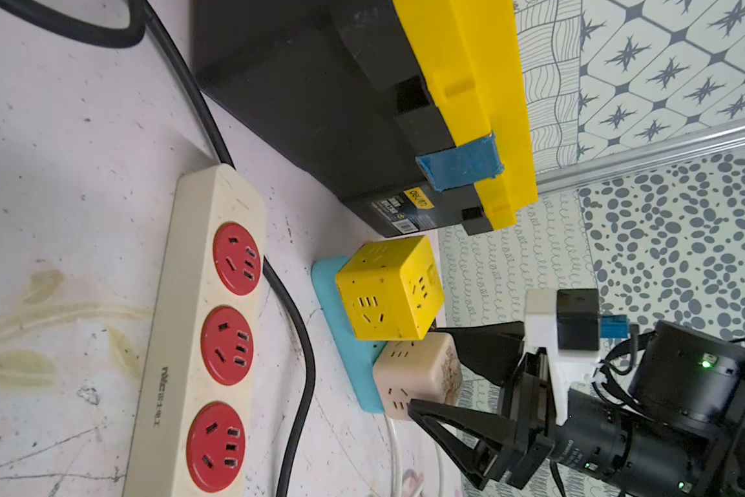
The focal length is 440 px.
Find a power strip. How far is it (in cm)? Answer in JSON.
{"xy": [190, 435], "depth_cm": 18.7}
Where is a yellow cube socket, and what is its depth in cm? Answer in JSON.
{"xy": [388, 282], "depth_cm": 31.5}
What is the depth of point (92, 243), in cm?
19.2
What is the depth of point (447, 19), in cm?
20.7
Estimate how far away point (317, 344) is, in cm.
35.7
